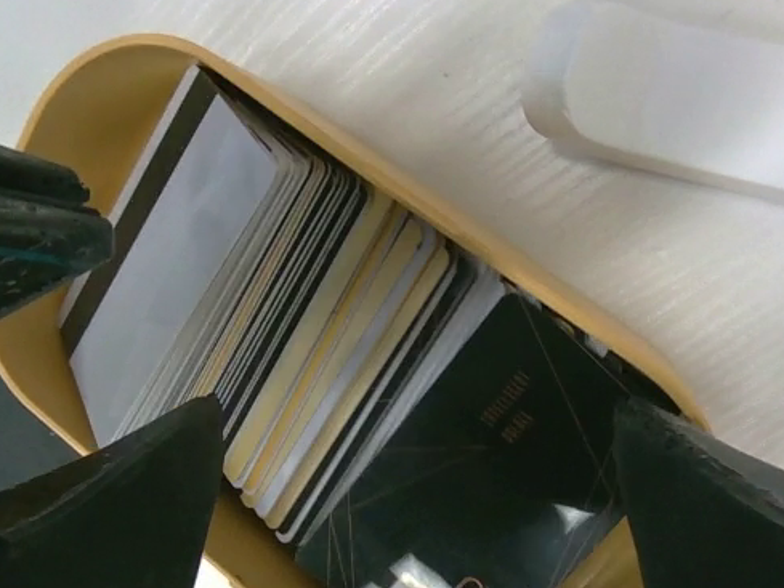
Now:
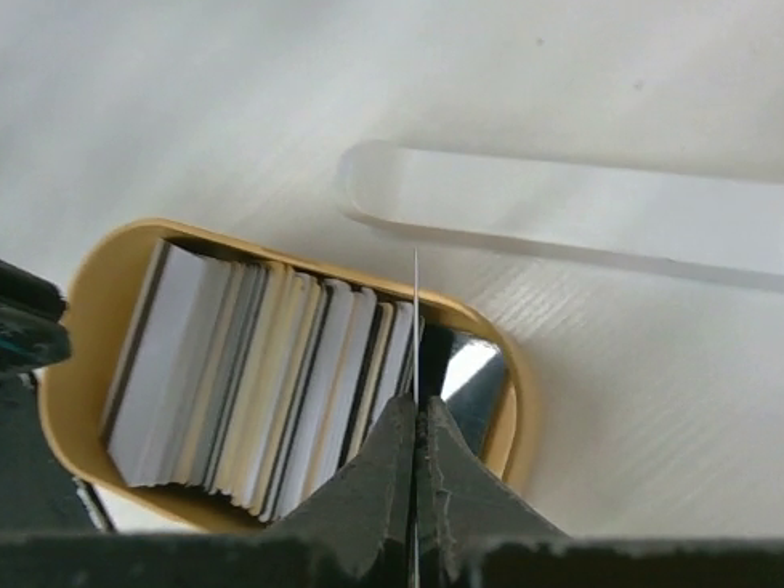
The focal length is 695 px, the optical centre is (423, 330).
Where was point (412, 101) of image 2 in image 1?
out of view
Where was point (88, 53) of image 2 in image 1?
out of view
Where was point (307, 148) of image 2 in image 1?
out of view
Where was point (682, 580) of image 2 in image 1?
on the gripper
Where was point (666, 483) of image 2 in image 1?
out of view
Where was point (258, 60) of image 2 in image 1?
out of view
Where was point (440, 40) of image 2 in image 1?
out of view
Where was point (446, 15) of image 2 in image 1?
out of view
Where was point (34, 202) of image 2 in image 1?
out of view
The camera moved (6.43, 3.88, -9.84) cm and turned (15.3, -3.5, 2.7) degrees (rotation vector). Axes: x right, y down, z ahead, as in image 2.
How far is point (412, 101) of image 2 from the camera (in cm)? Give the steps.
Match in image 1: out of view, so can't triangulate
Depth ≈ 28.1 cm
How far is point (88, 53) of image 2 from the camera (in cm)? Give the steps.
Match in image 1: out of view, so can't triangulate
Depth ≈ 34.9 cm
